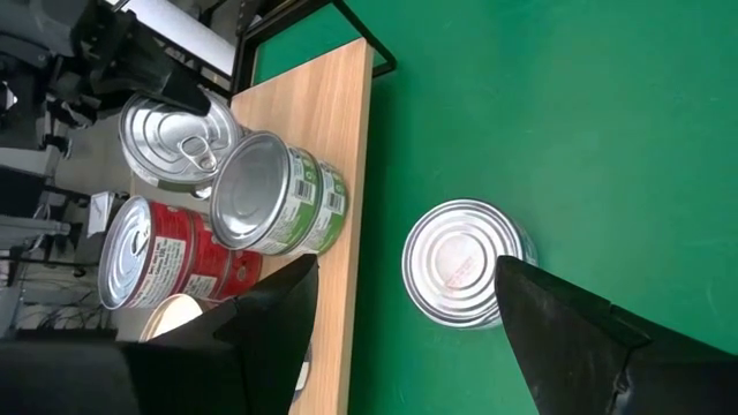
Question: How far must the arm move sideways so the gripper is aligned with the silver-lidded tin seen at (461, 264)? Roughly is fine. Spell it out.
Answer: Forty-seven millimetres to the right

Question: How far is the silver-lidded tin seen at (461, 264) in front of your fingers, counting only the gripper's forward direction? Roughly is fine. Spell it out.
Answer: One hundred sixteen millimetres

